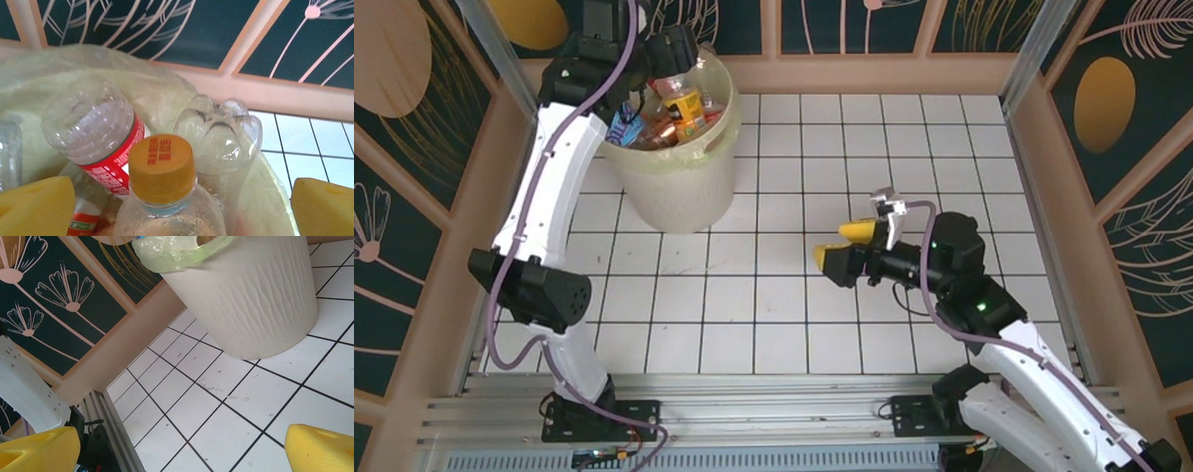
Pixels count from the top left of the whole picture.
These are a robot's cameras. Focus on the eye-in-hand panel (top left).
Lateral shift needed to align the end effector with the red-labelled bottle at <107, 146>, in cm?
5.3 centimeters to the left.

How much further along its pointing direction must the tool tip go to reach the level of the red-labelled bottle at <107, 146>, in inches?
About 3.0 inches.

